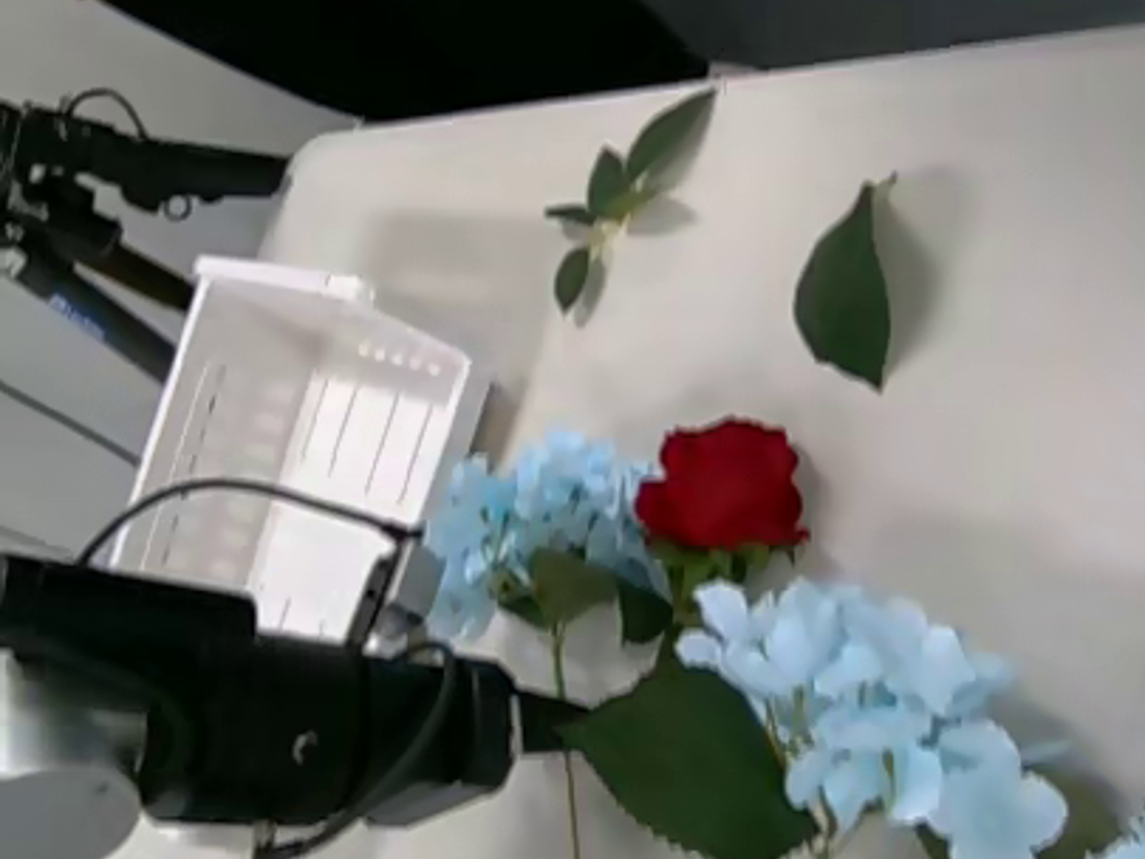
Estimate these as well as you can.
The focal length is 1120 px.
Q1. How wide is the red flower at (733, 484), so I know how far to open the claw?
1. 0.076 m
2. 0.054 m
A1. 1

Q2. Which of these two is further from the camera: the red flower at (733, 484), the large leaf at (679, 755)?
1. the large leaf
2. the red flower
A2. 2

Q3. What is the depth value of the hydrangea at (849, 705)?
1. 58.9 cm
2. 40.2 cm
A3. 2

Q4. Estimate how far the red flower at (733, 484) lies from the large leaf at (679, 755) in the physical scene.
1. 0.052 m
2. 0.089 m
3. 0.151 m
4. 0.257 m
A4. 3

